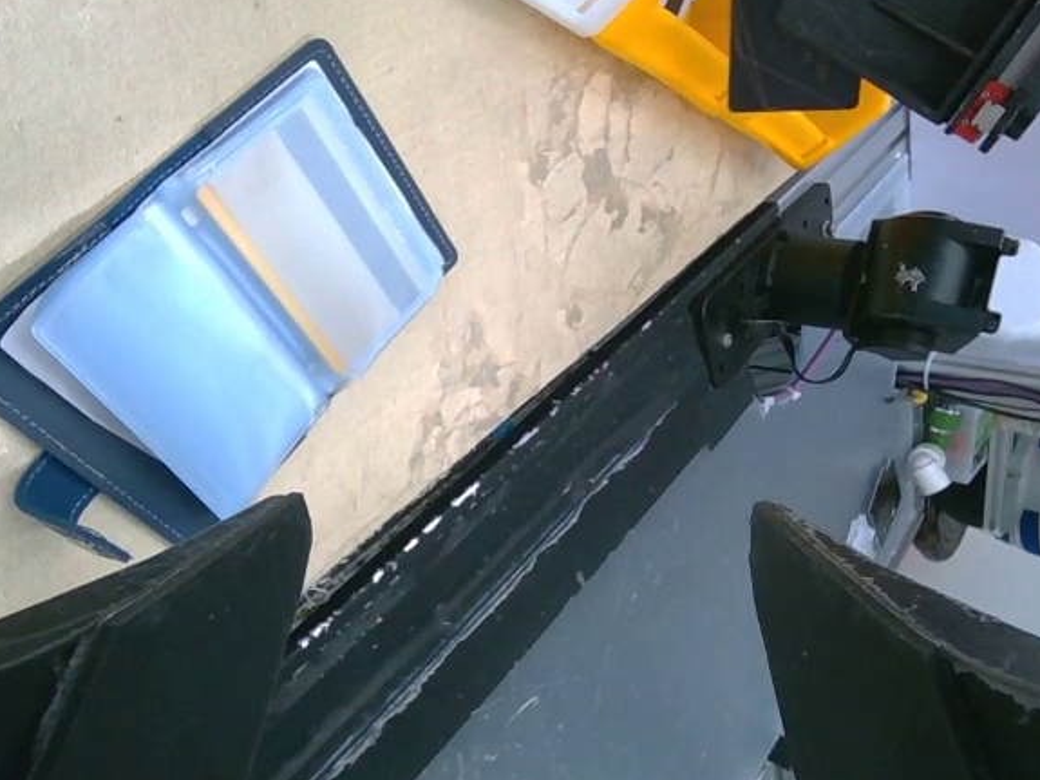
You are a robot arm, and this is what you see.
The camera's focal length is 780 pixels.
The card holder at (226, 315) is approximately 9.8cm in width.
Judging from the image, the card holder at (226, 315) is about 17.2cm long.
In the comparison between the dark card at (787, 76) and the card holder at (226, 315), the closer to the camera is the card holder.
